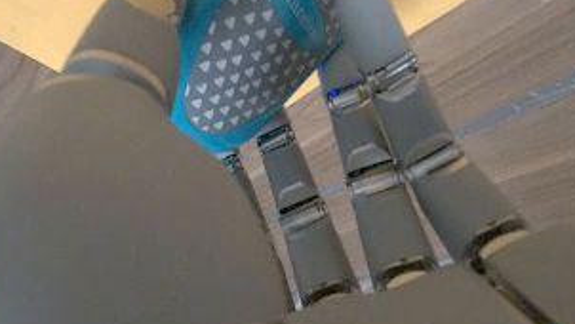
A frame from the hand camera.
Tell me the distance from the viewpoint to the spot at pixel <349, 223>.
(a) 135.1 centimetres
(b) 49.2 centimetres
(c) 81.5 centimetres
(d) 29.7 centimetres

b

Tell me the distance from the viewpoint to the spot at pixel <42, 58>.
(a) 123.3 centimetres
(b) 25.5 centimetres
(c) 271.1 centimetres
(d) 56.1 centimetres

b

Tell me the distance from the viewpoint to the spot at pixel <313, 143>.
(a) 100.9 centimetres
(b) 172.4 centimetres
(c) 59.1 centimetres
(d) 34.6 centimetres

d

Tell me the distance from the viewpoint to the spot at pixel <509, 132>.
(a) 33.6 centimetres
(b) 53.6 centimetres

a

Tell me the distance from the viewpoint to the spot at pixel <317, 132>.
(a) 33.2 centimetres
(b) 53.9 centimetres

a

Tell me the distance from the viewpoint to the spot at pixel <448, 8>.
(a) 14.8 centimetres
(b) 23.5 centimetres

b

